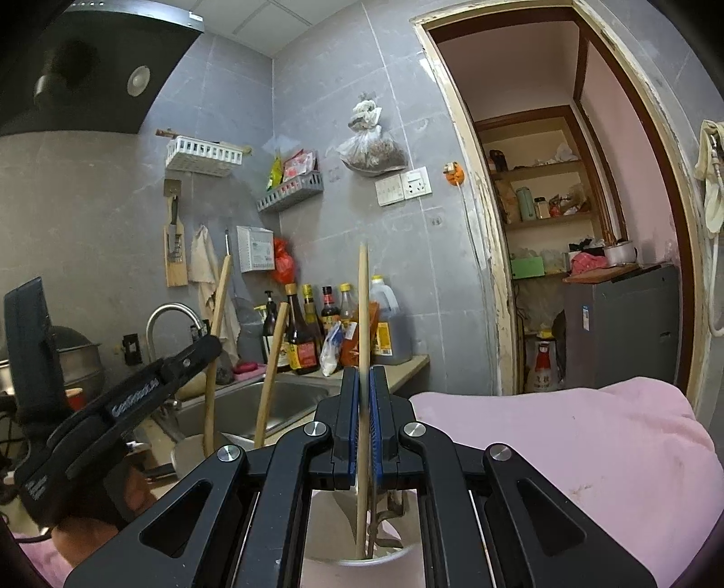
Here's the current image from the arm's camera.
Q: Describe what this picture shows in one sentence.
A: A black two-fingered gripper holds a thin wooden stick over a pale container in a grey-tiled kitchen, with a second gripper at the left, bottles beside a sink, and a doorway on the right.
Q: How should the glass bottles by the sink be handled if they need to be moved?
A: Upright, with a firm but gentle grip.
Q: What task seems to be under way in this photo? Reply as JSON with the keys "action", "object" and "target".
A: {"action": "placing or removing", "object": "thin wooden stick", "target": "pale round container"}
Q: Work out how far the pink cloth near 565,451 is from the camera's viewpoint. (Unit: millimetres)
A: about 220 mm
